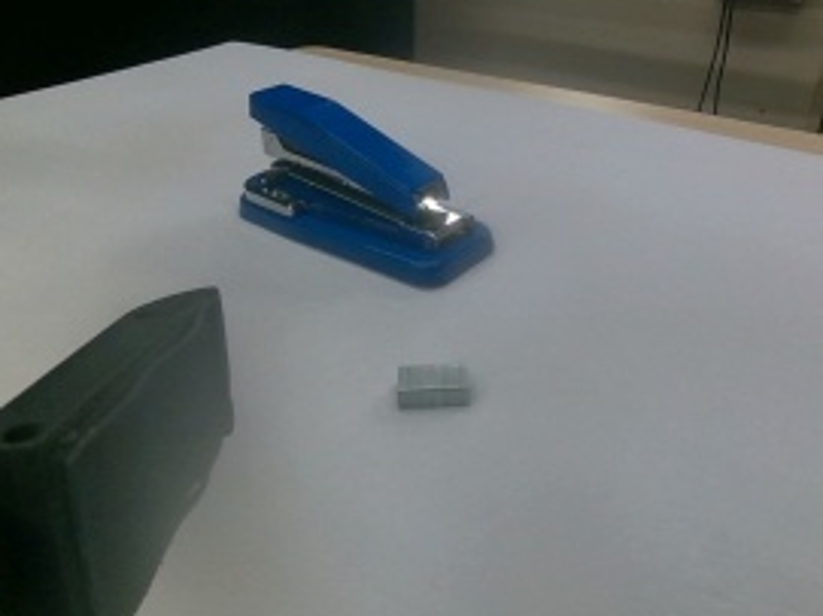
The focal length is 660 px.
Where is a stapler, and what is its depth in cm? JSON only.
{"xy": [347, 195], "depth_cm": 30.3}
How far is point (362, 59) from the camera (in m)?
0.72
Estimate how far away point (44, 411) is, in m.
0.06
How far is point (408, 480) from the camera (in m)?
0.19
